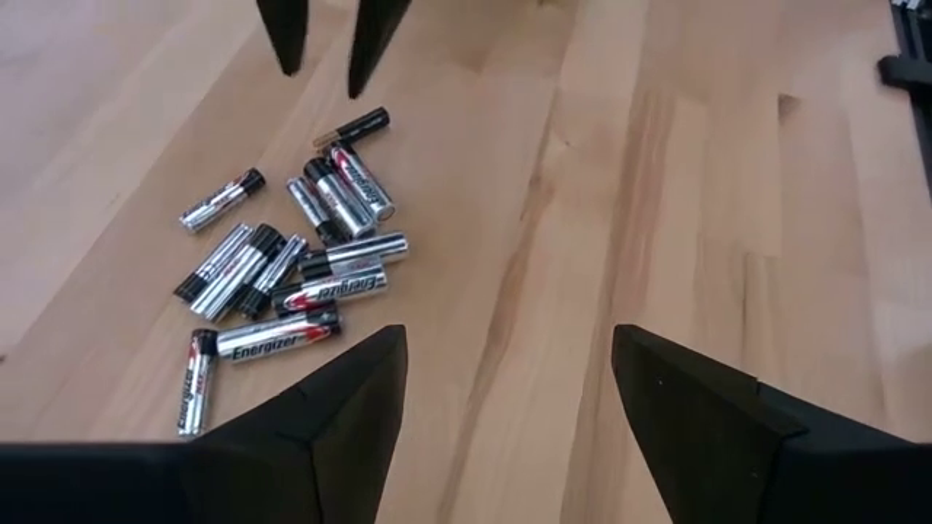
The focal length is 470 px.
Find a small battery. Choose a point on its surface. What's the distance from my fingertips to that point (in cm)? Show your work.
Where the fingertips would meet: at (514, 350), depth ≈ 11.0 cm
Small battery: at (357, 175), depth ≈ 23.3 cm
Forward = object depth − fingertip depth = 23.3 − 11.0 = 12.3 cm
Right of the fingertips ≈ -6.6 cm
Down from the fingertips ≈ -6.5 cm
Distance = √(forward² + right² + down²) = √(12.3² + (-6.6)² + (-6.5)²) = 15.4 cm
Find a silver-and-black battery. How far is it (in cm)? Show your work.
Location: (264, 246)
Edges: (203, 316), (275, 230)
Span in the image = √((275 − 203)² + (316 − 230)²) = 112 px
True span ≈ 4.8 cm
Distance = focal length × true span / span in the image = 470 × 4.8 / 112 = 20.1 cm
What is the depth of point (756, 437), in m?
0.06
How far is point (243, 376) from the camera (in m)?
0.20
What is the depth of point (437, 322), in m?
0.22
